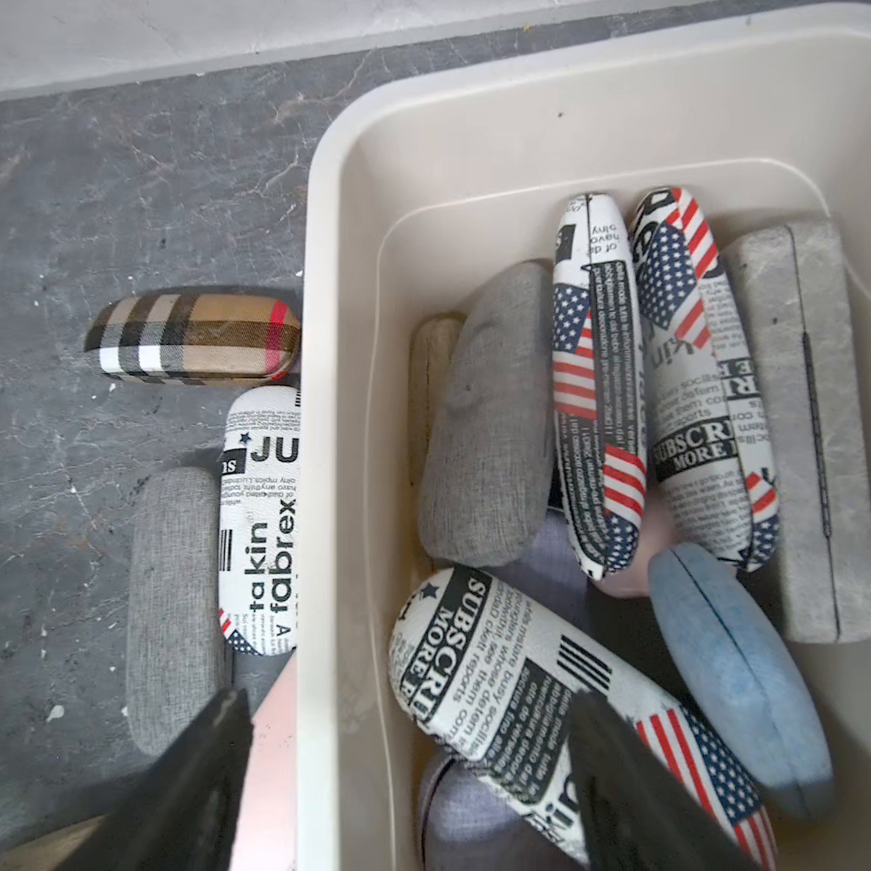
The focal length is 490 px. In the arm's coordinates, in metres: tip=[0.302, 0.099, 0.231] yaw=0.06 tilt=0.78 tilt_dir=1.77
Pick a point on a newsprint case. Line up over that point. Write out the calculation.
Newsprint case: pixel (516, 692)
Spot straight below the gripper: (450, 663)
Offset right in the image ≈ 0.023 m
Offset up in the image ≈ -0.008 m
Image right, in the arm's axes = (cos(yaw), sin(yaw)) = (cos(0.06), sin(0.06)) = (0.998, 0.060)
Image up, in the arm's axes = (-sin(yaw), cos(yaw)) = (-0.060, 0.998)
Move = offset right · image right + offset up · image up = 0.023 · (0.998, 0.060) + (-0.008) · (-0.060, 0.998) = (0.023, -0.007) m
Target = tip + move = (0.302, 0.099) + (0.023, -0.007) = (0.325, 0.092) m
Length of the move = √(0.023² + (-0.007)²) = 0.024 m
Lined up before moving (within 0.02 m)? 0.024 ≥ 0.02, so no
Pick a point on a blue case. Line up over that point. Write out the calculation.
Blue case: pixel (729, 676)
Spot straight below the gripper: (450, 663)
Offset right in the image ≈ 0.090 m
Offset up in the image ≈ -0.001 m
Image right, in the arm's axes = (cos(yaw), sin(yaw)) = (cos(0.06), sin(0.06)) = (0.998, 0.060)
Image up, in the arm's axes = (-sin(yaw), cos(yaw)) = (-0.060, 0.998)
Move = offset right · image right + offset up · image up = 0.090 · (0.998, 0.060) + (-0.001) · (-0.060, 0.998) = (0.090, 0.004) m
Target = tip + move = (0.302, 0.099) + (0.090, 0.004) = (0.392, 0.103) m
Length of the move = √(0.090² + 0.004²) = 0.090 m
Lined up before moving (within 0.02 m)? 0.090 ≥ 0.02, so no
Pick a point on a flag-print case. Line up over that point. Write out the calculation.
Flag-print case: pixel (596, 387)
Spot straight below the gripper: (450, 663)
Offset right in the image ≈ 0.061 m
Offset up in the image ≈ 0.099 m
Image right, in the arm's axes = (cos(yaw), sin(yaw)) = (cos(0.06), sin(0.06)) = (0.998, 0.060)
Image up, in the arm's axes = (-sin(yaw), cos(yaw)) = (-0.060, 0.998)
Move = offset right · image right + offset up · image up = 0.061 · (0.998, 0.060) + 0.099 · (-0.060, 0.998) = (0.055, 0.102) m
Target = tip + move = (0.302, 0.099) + (0.055, 0.102) = (0.357, 0.201) m
Length of the move = √(0.055² + 0.102²) = 0.116 m
Lined up before moving (within 0.02 m)? 0.116 ≥ 0.02, so no
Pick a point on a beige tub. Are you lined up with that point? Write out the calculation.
Beige tub: pixel (329, 371)
Spot straight below the gripper: (450, 663)
Offset right in the image ≈ -0.037 m
Offset up in the image ≈ 0.089 m
Image right, in the arm's axes = (cos(yaw), sin(yaw)) = (cos(0.06), sin(0.06)) = (0.998, 0.060)
Image up, in the arm's axes = (-sin(yaw), cos(yaw)) = (-0.060, 0.998)
Move = offset right · image right + offset up · image up = -0.037 · (0.998, 0.060) + 0.089 · (-0.060, 0.998) = (-0.042, 0.087) m
Target = tip + move = (0.302, 0.099) + (-0.042, 0.087) = (0.260, 0.186) m
Length of the move = √((-0.042)² + 0.087²) = 0.097 m
Lined up (within 0.02 m)? 0.097 ≥ 0.02, so no
